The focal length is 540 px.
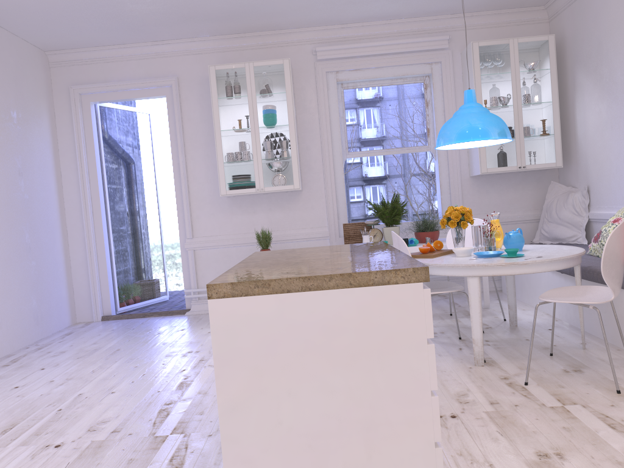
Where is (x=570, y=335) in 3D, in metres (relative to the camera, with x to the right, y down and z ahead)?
(1.81, 0.71, 3.79)

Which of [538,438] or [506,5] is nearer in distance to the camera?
[538,438]

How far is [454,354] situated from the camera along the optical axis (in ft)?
11.7

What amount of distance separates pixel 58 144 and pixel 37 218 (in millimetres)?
986

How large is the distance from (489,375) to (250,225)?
336cm

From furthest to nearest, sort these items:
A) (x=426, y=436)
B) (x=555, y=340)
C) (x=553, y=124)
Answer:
1. (x=553, y=124)
2. (x=555, y=340)
3. (x=426, y=436)

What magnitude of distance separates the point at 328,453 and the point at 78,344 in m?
3.88

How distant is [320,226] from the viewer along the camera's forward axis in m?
5.84

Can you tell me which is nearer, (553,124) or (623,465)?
(623,465)

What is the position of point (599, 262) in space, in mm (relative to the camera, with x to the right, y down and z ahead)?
(2061, 203, 3876)

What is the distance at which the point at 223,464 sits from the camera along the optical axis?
1.61m

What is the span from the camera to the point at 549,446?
2.19 meters

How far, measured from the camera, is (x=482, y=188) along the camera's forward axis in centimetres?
579

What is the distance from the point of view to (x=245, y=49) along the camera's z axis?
227 inches

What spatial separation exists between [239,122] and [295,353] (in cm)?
414

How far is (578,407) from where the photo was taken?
254 cm

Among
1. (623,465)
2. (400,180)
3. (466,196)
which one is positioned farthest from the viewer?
(400,180)

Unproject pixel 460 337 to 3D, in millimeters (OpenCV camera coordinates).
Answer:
(1082, 750, 3926)

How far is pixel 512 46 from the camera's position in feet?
17.5

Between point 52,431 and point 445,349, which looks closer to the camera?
point 52,431

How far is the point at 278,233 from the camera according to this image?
5848mm

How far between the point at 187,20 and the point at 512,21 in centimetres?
334

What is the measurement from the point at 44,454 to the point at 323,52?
4.51 meters
